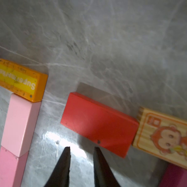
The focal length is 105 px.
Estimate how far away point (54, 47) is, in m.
0.113
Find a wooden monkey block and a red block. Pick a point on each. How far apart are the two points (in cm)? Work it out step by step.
Wooden monkey block: pixel (182, 142), depth ≈ 7.1 cm
Red block: pixel (98, 124), depth ≈ 8.7 cm
Gap in the image plane ≈ 5.5 cm
Depth gap = 8.7 - 7.1 = 1.6 cm
Distance = sqrt(gap in the image plane^2 + depth gap^2) = sqrt(5.5^2 + 1.6^2) = 5.7 cm
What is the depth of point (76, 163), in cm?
11.1
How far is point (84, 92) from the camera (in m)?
0.105
